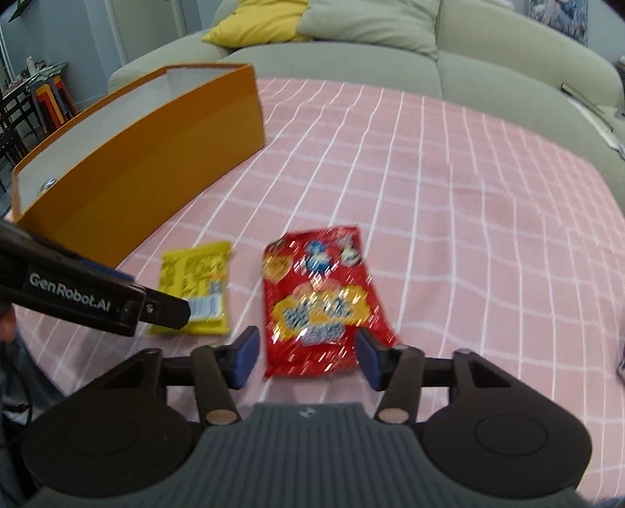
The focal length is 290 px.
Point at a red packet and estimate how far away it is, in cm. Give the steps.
Location: (320, 296)
Edges: (264, 309), (377, 295)
Span in the image = √((377 - 264)² + (309 - 295)²) = 114 px
True span ≈ 7.8 cm
Distance from the camera = focal length · true span / span in the image = 290 · 7.8 / 114 = 19.8 cm
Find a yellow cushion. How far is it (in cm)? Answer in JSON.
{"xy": [254, 23], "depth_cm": 74.5}
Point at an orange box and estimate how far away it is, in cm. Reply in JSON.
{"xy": [156, 156], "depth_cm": 24.0}
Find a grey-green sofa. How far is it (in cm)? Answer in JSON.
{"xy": [488, 58], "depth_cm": 74.6}
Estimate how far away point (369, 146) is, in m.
0.347
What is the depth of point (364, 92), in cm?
46.3
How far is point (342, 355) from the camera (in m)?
0.177
